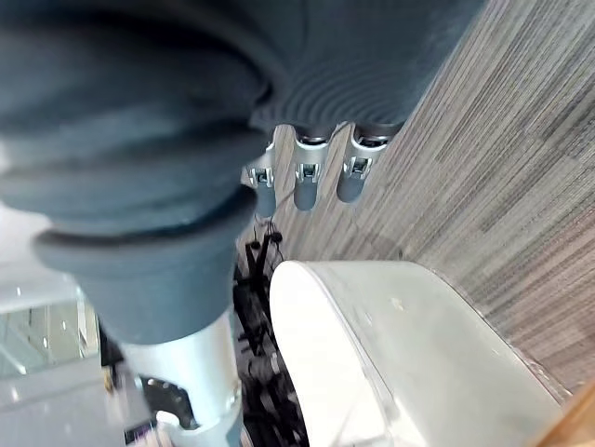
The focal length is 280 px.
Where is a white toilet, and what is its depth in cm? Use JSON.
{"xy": [390, 354], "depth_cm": 49.0}
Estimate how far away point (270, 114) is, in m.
0.06
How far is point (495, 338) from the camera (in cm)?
61.0
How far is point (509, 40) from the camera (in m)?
0.54
